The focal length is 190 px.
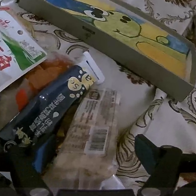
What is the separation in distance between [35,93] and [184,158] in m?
0.143

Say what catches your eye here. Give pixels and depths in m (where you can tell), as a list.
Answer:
- dark blue packet (52, 105): 0.174 m
- clear-wrapped bar (93, 140)

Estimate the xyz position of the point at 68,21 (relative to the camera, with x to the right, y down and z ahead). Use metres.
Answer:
(-0.049, -0.124, 0.290)

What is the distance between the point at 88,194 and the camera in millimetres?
56

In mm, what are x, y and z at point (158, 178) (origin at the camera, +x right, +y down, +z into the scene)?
(23, 30, 65)

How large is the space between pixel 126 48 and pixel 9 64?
0.547 ft

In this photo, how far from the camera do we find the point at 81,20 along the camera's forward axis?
0.279 m

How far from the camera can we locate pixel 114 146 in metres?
0.131

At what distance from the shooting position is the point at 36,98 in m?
0.167

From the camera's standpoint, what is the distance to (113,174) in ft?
0.371

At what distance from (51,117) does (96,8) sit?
0.374 meters

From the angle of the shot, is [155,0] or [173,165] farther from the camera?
[155,0]

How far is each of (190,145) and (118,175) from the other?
122 mm

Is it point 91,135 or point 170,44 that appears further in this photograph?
point 170,44

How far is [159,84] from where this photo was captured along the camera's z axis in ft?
0.907

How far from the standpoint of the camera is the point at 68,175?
10.9 cm

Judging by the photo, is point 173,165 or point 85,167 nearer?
point 173,165

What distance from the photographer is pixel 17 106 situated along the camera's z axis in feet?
0.526
